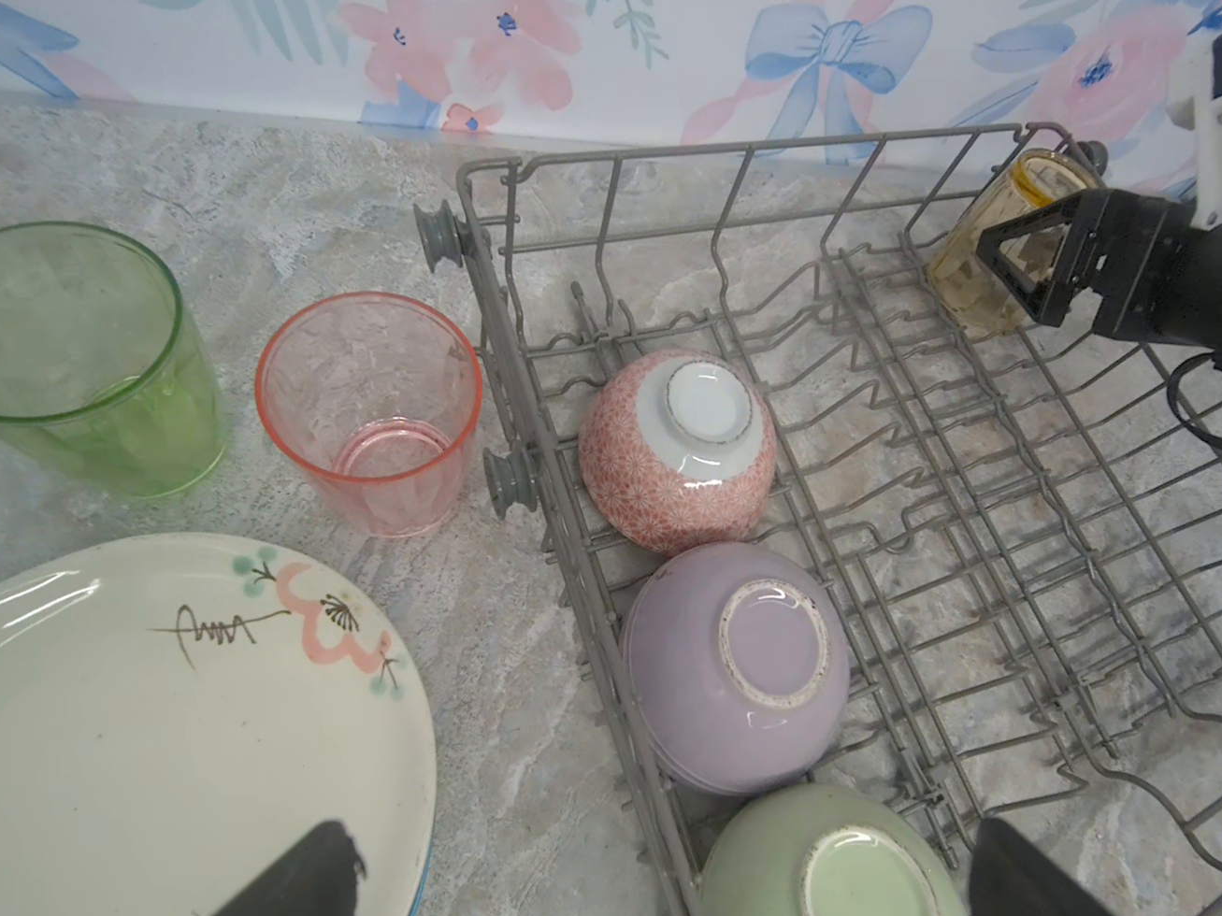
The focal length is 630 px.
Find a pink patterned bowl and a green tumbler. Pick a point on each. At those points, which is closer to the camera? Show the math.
Pink patterned bowl: pixel (680, 437), depth ~ 31.9 cm
Green tumbler: pixel (112, 425), depth ~ 22.9 cm
Comparison: 22.9 < 31.9
Closer to the camera: green tumbler
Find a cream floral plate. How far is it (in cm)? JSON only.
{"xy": [112, 733], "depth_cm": 23.8}
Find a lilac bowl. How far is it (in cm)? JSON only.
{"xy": [736, 651], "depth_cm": 26.4}
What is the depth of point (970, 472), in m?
0.435
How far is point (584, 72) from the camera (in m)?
0.441
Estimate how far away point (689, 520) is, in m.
0.311
